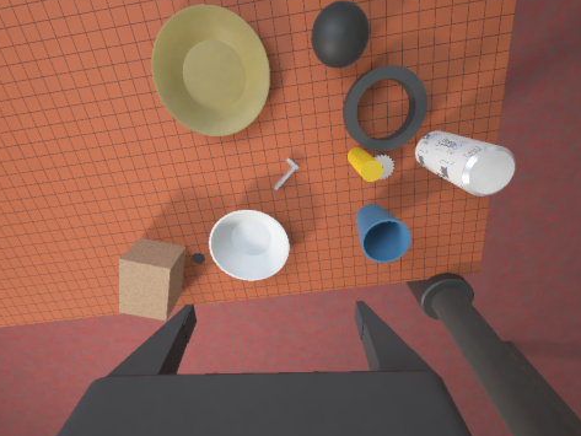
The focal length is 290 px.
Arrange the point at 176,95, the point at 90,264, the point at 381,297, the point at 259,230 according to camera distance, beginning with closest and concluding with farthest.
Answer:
1. the point at 176,95
2. the point at 259,230
3. the point at 90,264
4. the point at 381,297

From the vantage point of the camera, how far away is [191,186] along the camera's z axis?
44.2cm

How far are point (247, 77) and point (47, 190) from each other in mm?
359

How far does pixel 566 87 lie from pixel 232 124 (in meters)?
1.419

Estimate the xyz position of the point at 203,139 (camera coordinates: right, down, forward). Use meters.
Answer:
(-0.127, -0.113, 0.415)

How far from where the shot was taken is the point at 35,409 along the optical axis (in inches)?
75.27

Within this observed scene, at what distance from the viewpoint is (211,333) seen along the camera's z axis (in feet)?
5.378

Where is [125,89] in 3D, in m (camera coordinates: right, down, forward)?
(-0.224, -0.174, 0.388)

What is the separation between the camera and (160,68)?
36.3 centimetres

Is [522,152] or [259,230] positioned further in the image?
[522,152]

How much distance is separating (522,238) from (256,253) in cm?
147.8

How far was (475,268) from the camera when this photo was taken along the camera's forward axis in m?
0.500

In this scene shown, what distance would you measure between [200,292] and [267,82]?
37.0 centimetres

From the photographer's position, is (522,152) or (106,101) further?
(522,152)

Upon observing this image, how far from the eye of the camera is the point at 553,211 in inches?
52.66

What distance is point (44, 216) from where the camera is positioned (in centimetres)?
46.4

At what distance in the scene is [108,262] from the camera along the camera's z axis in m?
0.497
